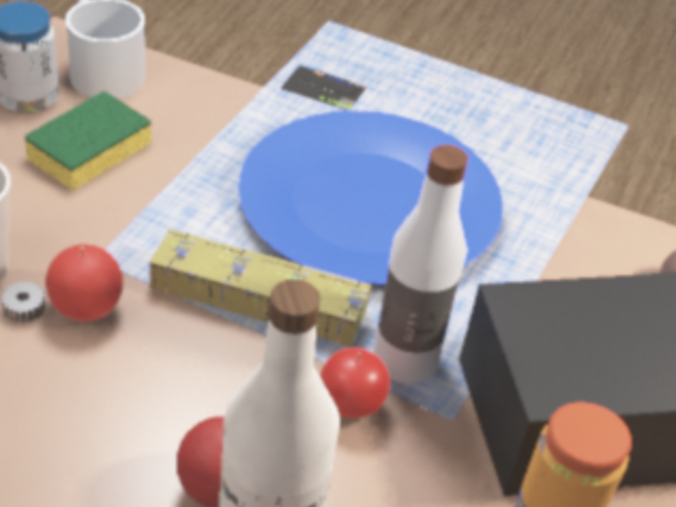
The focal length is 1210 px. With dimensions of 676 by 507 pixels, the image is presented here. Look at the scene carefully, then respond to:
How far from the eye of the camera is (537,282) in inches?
41.17

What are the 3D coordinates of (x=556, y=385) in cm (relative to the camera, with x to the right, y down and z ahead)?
(17.1, 10.4, 96.2)

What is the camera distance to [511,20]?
2816 mm

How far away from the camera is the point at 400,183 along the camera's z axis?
127.3 centimetres

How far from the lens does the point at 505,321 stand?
1008 mm

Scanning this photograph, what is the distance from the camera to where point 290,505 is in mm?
802

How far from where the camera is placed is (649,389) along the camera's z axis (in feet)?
3.177

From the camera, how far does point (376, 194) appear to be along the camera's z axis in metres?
1.257

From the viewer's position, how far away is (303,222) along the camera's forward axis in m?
1.215

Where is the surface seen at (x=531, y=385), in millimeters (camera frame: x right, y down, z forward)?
(150, 104, 959)

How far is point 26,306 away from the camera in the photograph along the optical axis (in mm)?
1080
